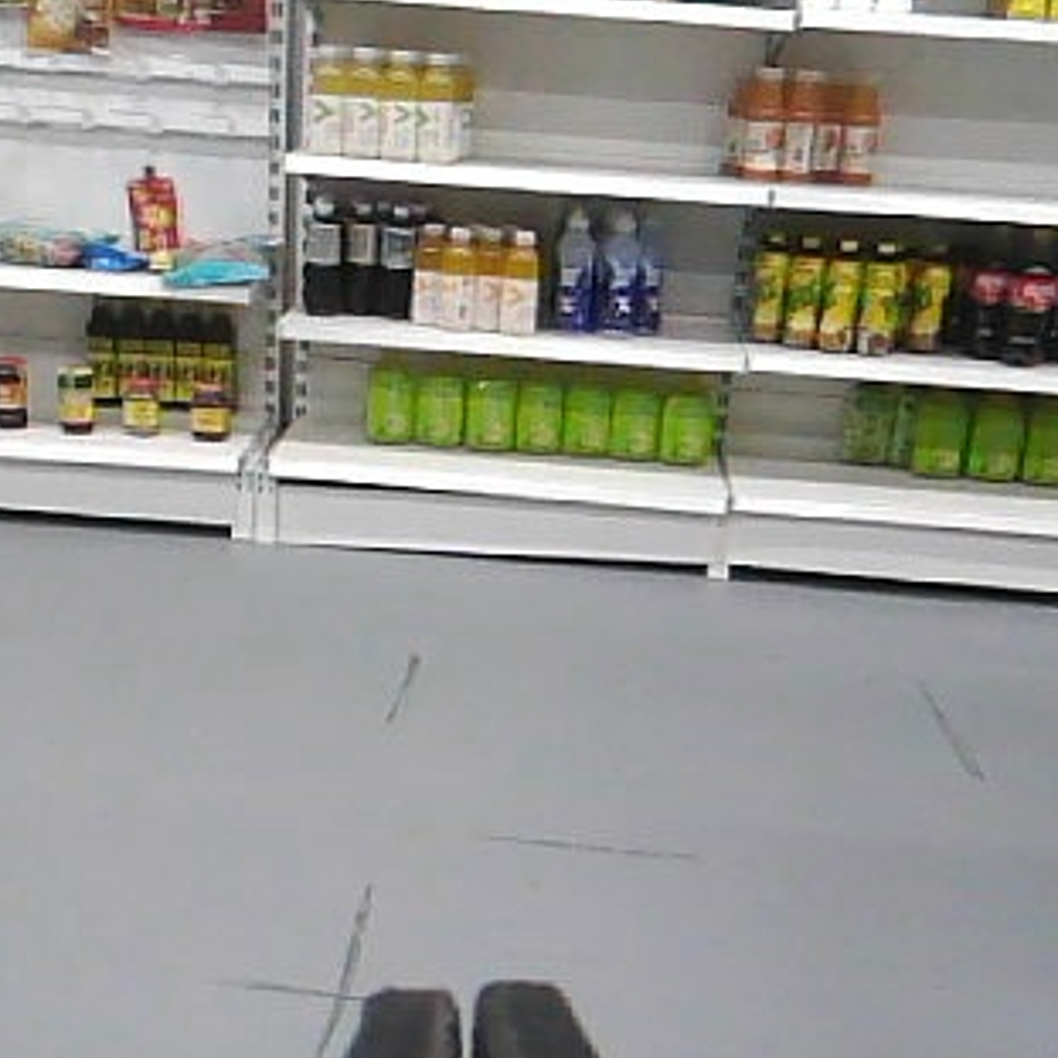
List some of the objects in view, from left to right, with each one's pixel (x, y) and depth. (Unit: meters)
small glass jar: [76, 386]; 3.326 m
white store shelf: [321, 450]; 3.394 m
yellow bottle: [403, 69]; 3.076 m
white store shelf: [471, 175]; 3.119 m
yellow bottle: [522, 267]; 3.154 m
white store shelf: [685, 345]; 3.239 m
green bottle: [944, 416]; 3.352 m
green bottle: [998, 423]; 3.348 m

